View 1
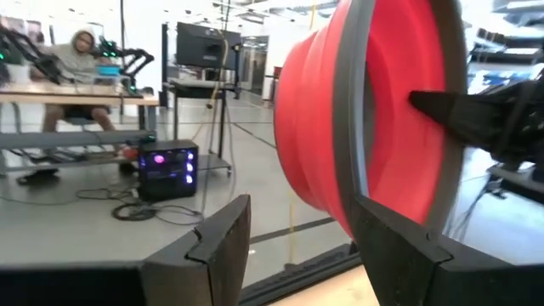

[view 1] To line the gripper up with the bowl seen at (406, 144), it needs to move 4.2 inches to the right.
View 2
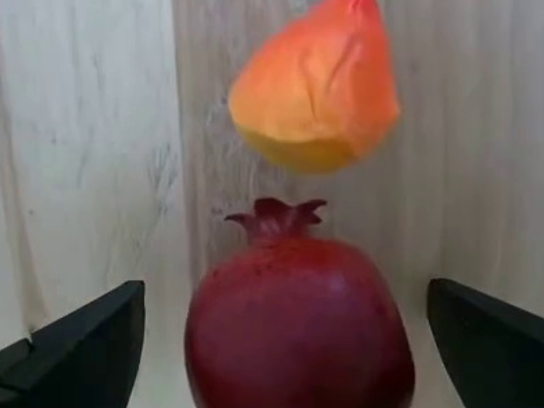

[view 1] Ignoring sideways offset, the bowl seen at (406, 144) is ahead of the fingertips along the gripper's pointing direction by 5.4 inches.
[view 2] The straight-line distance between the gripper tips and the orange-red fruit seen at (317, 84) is 2.1 inches.
